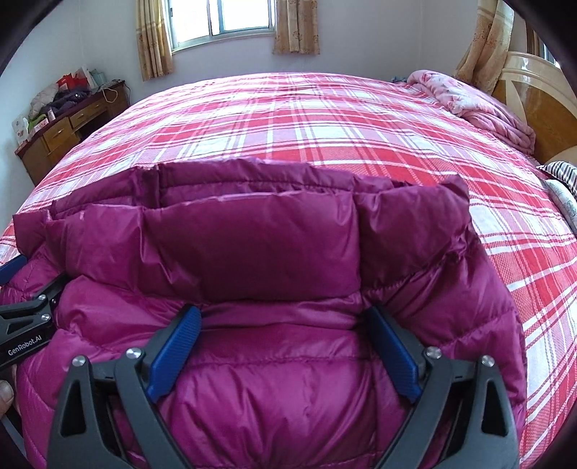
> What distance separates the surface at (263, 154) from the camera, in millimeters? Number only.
240
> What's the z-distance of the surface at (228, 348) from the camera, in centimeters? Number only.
9.5
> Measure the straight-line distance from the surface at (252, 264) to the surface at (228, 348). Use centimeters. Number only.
4.2
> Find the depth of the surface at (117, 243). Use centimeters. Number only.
9.8
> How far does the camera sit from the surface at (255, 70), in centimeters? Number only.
144.9
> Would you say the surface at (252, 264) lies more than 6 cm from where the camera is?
yes
